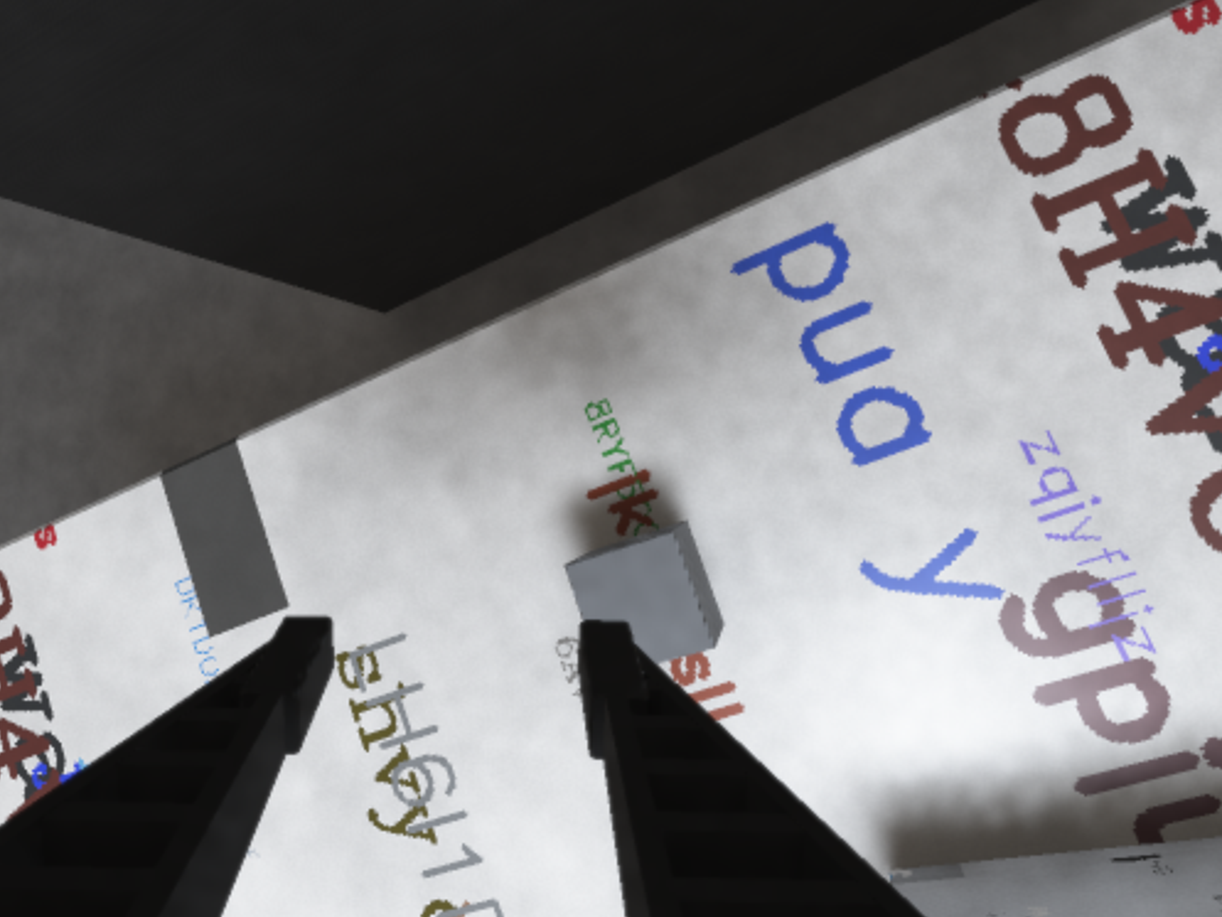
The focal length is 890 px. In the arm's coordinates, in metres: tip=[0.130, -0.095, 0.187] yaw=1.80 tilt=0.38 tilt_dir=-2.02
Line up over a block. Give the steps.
Block: pixel (652, 591)
Going straight down, the gripper lands at: (584, 567)
Error right in the picture ~ 0.024 m
Error up in the picture ~ 0.000 m
Picture right, in the arm's axes = (cos(yaw), sin(yaw)) = (cos(1.80), sin(1.80)) = (-0.227, 0.974)
Picture up, in the arm's axes = (-sin(yaw), cos(yaw)) = (-0.974, -0.227)
Move = error right * picture right + error up * picture up = 0.024 * (-0.227, 0.974) + 0.000 * (-0.974, -0.227) = (-0.005, 0.023) m
Target = tip + move = (0.130, -0.095) + (-0.005, 0.023) = (0.125, -0.072) m
Length of the move = sqrt((-0.005)**2 + 0.023**2) = 0.024 m
Lined up already (within 0.02 m)? 0.024 >= 0.02, so no
